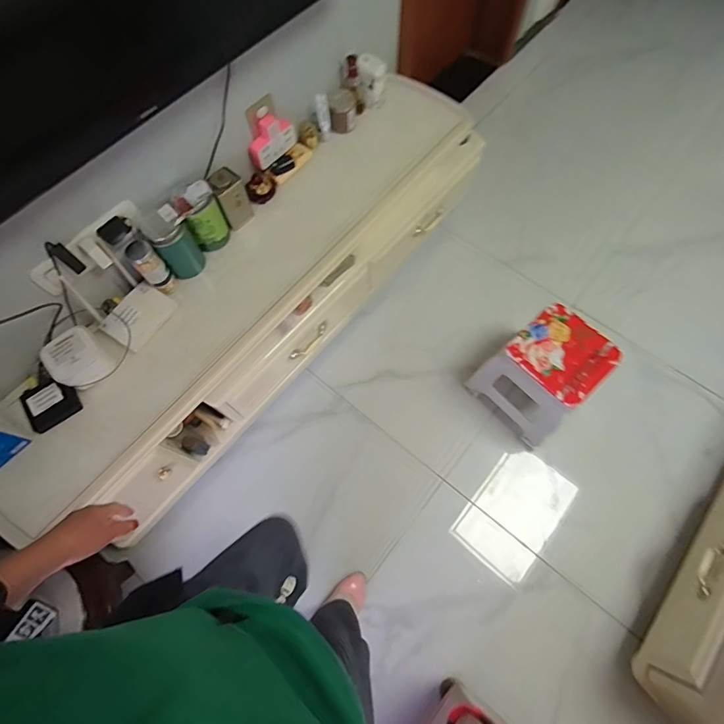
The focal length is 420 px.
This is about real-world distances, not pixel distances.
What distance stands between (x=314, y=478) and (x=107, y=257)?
80.7 centimetres

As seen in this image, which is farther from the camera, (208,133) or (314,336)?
(314,336)

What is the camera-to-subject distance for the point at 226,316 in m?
1.06

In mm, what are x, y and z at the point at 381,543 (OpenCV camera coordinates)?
(57, 534, 1230)

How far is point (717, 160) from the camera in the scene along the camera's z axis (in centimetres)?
180.4

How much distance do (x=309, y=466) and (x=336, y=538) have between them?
22.2 centimetres

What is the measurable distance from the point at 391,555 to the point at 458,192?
1193mm

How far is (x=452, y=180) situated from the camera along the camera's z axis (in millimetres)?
1375

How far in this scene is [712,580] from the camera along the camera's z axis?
3.196 feet

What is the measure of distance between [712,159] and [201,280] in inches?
84.48

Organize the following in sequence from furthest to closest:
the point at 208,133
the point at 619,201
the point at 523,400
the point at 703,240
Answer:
the point at 619,201 → the point at 703,240 → the point at 523,400 → the point at 208,133

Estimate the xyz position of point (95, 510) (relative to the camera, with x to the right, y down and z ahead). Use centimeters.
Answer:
(-33.0, 18.3, 51.6)

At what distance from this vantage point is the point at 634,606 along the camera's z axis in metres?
1.16

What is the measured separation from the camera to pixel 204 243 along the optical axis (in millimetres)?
1045

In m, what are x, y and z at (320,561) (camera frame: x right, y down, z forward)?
(-0.119, 0.566, 1.188)

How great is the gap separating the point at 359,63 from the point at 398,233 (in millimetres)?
484

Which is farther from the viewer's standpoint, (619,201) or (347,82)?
(619,201)

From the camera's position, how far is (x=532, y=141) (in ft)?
6.20

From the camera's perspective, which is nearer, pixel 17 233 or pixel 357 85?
pixel 17 233

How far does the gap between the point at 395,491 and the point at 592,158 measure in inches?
66.32

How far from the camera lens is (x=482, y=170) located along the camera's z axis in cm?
185.5

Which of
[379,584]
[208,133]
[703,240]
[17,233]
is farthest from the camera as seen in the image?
[703,240]

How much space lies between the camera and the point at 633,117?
74.31 inches
